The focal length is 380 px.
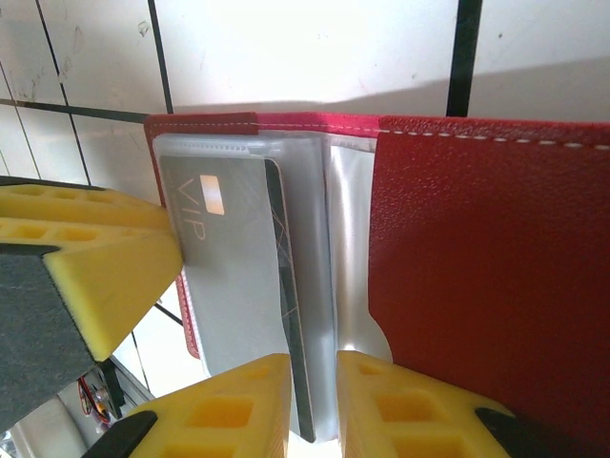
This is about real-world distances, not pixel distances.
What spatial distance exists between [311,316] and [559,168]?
63 mm

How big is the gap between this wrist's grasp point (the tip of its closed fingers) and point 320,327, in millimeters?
11

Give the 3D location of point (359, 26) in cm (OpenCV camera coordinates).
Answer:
(1.1, -4.1, 7.5)

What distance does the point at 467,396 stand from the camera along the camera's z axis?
2.64 inches

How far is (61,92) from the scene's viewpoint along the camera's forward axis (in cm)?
19.1

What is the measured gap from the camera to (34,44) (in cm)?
19.3

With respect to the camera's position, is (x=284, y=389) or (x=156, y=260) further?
(x=156, y=260)

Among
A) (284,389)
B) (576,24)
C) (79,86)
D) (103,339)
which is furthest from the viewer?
(79,86)

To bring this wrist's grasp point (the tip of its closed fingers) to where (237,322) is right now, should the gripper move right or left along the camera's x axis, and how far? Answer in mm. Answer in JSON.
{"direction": "left", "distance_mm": 23}

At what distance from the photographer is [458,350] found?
0.234ft

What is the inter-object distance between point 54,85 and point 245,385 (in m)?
0.200

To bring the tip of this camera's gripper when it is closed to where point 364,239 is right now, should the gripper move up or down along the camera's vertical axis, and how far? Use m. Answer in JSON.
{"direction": "up", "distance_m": 0.033}

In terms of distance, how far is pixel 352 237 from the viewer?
0.274ft

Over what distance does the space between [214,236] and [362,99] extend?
57 mm

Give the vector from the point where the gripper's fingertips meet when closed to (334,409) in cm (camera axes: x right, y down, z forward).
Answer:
(0.6, 1.6, 1.3)

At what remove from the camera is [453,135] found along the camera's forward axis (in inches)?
2.40

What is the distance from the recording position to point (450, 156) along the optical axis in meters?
0.062

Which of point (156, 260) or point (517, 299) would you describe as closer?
point (517, 299)

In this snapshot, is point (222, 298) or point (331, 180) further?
point (222, 298)

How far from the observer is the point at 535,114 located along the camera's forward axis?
61mm

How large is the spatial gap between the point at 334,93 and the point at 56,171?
230mm

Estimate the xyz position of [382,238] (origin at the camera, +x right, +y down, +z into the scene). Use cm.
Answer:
(1.6, 0.1, 7.6)

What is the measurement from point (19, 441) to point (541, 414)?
785mm

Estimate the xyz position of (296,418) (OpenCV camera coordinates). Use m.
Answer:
(-0.002, 0.055, 0.111)

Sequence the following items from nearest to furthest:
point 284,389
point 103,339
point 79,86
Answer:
point 284,389
point 103,339
point 79,86

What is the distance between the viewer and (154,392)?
0.268 meters

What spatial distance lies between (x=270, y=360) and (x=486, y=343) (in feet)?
0.146
